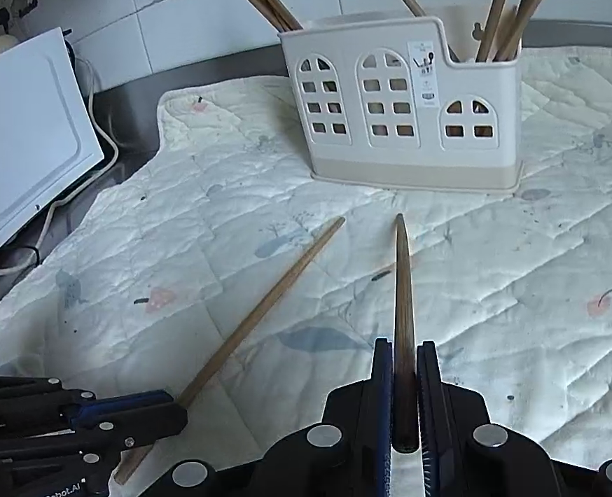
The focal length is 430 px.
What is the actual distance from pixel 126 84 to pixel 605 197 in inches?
27.23

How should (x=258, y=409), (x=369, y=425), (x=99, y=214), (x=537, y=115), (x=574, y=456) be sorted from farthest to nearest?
(x=99, y=214) → (x=537, y=115) → (x=258, y=409) → (x=574, y=456) → (x=369, y=425)

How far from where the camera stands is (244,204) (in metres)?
0.398

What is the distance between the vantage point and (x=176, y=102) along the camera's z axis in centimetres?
58.8

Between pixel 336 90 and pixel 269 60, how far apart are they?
216mm

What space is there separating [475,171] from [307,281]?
15.6cm

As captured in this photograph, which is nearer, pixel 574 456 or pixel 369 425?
pixel 369 425

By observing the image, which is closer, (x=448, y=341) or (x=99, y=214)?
(x=448, y=341)

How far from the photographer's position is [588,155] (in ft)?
1.066

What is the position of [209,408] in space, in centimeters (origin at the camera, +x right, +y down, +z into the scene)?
(-5.6, 8.6, 22.1)

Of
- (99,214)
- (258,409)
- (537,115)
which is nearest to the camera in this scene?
(258,409)

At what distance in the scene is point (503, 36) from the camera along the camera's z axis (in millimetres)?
241

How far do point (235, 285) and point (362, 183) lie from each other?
14.9 cm

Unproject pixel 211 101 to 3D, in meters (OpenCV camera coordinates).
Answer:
(-0.136, -0.198, 0.564)

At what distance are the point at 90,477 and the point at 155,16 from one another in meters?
0.621

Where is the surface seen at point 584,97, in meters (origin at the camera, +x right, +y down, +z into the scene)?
(0.286, -0.163, 0.365)

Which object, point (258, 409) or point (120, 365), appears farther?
point (120, 365)

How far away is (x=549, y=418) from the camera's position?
0.157m

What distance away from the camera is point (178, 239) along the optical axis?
1.238 ft

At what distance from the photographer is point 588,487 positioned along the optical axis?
0.056m

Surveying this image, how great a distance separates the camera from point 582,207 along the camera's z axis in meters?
0.268

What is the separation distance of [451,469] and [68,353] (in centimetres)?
30.7

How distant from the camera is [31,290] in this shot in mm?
383
